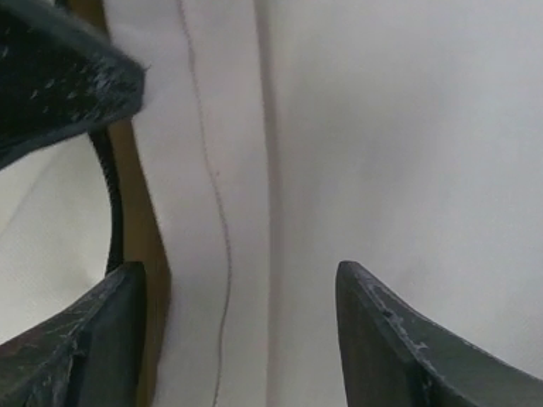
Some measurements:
Who's farther from the camera here, the surface at (385, 315) or the surface at (317, 44)?
surface at (317, 44)
Tell me whether the surface at (306, 79) is closer to the camera than the surface at (103, 78). Reply YES or NO.
NO
Camera distance of the surface at (163, 249)? (in mm)
160
Estimate the camera's range to the surface at (371, 110). (in mm)
169
